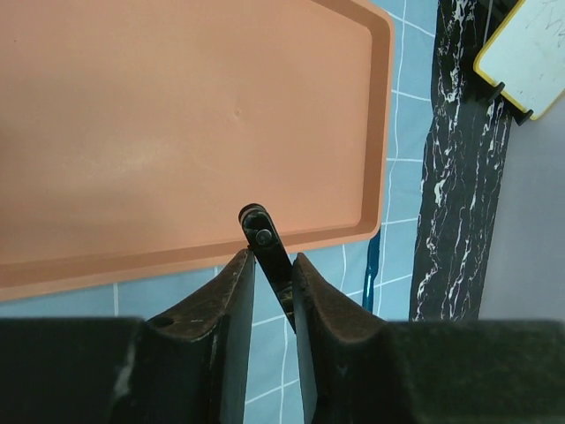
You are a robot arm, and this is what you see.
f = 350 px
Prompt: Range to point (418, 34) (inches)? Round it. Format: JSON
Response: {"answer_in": 17}

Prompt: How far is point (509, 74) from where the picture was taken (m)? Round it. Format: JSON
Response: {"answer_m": 0.52}

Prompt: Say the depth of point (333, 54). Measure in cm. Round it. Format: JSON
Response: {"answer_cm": 32}

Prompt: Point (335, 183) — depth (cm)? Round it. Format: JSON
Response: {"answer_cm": 35}

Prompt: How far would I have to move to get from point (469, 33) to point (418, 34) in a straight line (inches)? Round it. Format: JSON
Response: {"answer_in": 6}

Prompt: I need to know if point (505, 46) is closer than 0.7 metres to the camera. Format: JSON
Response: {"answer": true}

